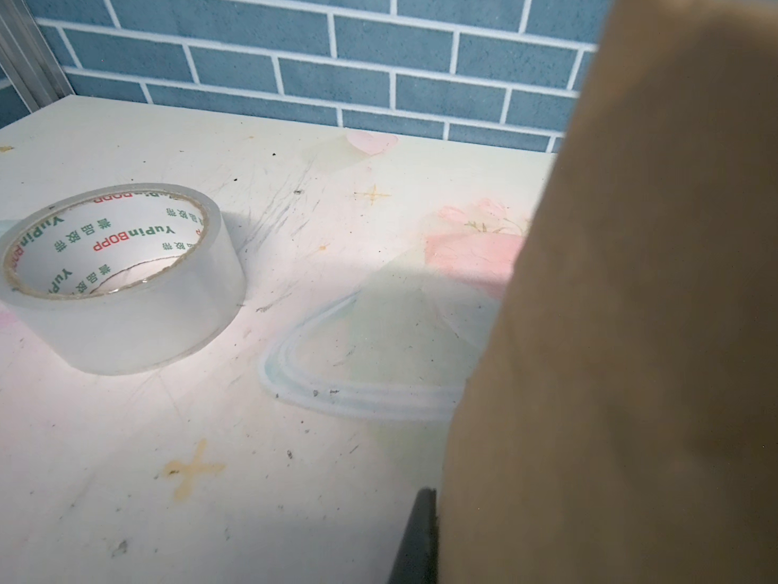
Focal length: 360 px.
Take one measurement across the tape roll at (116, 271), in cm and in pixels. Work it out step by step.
Actual size ≈ 9.9 cm
Edge pixels: (82, 194), (149, 368)
Apparent size = √((149 − 82)² + (368 − 194)²) = 186 px
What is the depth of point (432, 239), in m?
0.274
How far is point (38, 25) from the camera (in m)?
0.369
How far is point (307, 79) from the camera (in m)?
0.394
